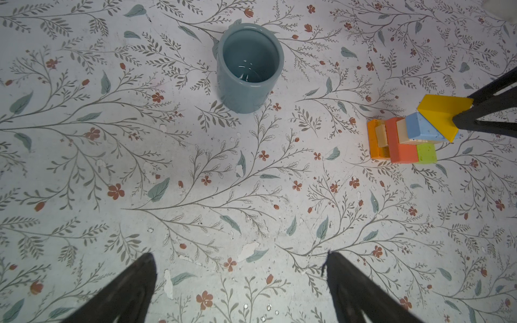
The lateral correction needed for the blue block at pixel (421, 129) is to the right.
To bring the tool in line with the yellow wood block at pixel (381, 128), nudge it right.
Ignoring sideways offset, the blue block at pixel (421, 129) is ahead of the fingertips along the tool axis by 15.0 cm.
